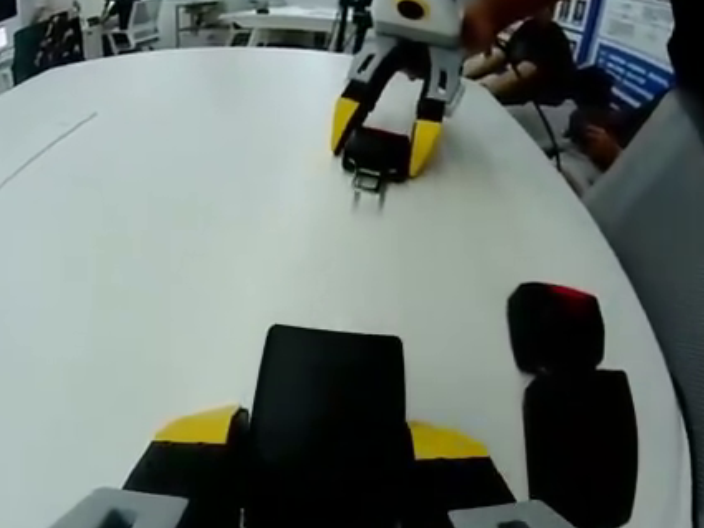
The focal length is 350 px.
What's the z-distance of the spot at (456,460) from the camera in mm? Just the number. 81
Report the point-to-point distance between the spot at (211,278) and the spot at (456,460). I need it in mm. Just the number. 147
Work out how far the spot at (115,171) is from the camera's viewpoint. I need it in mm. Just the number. 238
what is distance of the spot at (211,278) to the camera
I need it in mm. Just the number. 175
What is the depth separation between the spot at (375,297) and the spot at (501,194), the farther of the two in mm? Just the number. 105
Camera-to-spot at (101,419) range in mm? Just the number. 109
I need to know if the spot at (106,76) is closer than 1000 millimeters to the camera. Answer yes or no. yes
